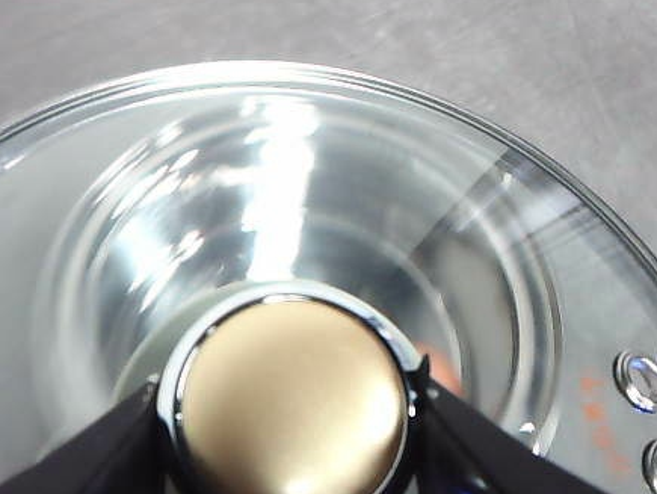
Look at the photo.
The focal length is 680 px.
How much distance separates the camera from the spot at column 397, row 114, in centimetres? 20.7
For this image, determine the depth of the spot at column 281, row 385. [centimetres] 10.7
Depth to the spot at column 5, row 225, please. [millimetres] 184
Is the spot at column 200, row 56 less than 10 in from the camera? No
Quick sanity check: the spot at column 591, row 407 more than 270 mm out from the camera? No
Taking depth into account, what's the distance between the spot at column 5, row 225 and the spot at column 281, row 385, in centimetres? 11.5
